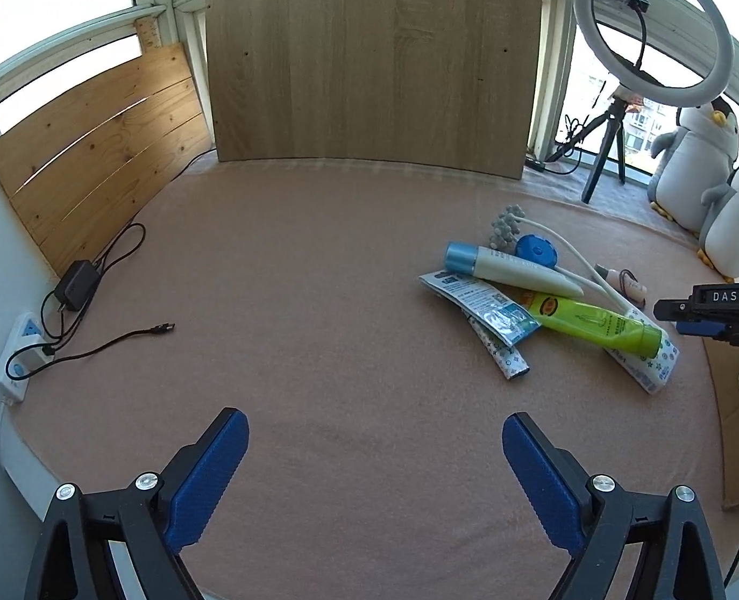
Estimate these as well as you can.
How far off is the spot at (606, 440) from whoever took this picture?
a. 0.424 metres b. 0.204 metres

b

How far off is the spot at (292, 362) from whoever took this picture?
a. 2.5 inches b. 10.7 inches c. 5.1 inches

b

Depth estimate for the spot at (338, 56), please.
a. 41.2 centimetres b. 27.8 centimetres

a

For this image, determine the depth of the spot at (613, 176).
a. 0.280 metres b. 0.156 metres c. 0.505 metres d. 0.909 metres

c

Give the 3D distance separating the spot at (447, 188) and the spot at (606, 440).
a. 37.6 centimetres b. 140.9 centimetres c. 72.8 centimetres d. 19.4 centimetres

a

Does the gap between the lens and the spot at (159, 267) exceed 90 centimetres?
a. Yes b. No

b

